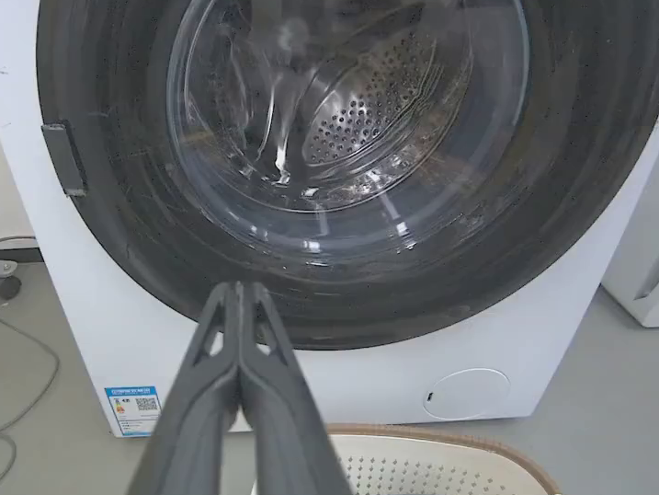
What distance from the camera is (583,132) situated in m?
0.413

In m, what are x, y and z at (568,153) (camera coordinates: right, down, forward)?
(0.203, -0.080, 0.425)

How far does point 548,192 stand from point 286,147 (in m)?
0.245

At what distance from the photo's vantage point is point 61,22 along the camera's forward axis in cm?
29.1

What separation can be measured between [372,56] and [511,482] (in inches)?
17.86

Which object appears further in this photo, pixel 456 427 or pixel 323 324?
pixel 456 427

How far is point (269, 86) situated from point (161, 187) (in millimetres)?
138

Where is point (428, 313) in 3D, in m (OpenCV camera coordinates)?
(0.100, 0.069, 0.482)

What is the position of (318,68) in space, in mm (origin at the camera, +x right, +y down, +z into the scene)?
(-11, -165, 427)

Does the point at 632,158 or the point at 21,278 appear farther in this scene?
the point at 21,278

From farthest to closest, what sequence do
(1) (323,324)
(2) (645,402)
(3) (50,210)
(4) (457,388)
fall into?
(2) (645,402) → (4) (457,388) → (1) (323,324) → (3) (50,210)

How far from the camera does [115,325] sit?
48.1 centimetres

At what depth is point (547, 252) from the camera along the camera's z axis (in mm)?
461

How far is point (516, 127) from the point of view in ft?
1.455

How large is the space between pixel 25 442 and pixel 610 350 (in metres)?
0.991

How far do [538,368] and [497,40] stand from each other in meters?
0.413

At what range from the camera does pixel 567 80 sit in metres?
0.398

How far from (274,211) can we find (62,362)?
57.3 centimetres

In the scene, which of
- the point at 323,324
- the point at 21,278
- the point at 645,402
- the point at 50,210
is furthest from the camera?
the point at 21,278

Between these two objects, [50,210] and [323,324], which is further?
[323,324]

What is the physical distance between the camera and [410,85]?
1.488ft

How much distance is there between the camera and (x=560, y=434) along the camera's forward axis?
2.293ft

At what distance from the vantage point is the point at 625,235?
35.70 inches
